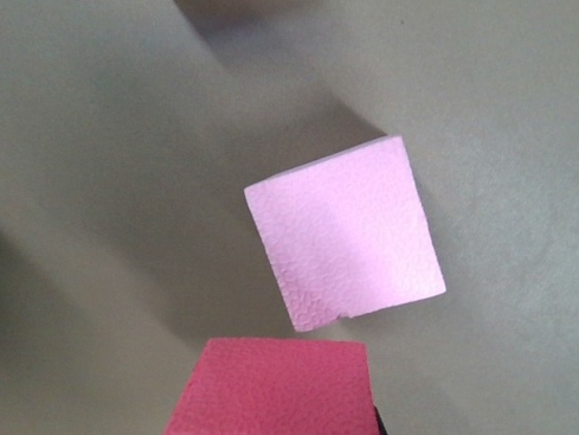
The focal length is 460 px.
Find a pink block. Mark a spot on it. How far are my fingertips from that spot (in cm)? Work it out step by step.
Where the fingertips would meet: pixel (280, 424), depth ≈ 16.4 cm
Pink block: pixel (340, 219), depth ≈ 16.7 cm
Forward = object depth - fingertip depth = 16.7 - 16.4 = 0.3 cm
Right of the fingertips ≈ 2.2 cm
Down from the fingertips ≈ -7.4 cm
Straight-line distance = sqrt(forward^2 + right^2 + down^2) = sqrt(0.3^2 + 2.2^2 + (-7.4)^2) = 7.7 cm
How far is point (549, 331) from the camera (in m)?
0.229
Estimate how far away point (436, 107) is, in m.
0.211
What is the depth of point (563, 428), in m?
0.241
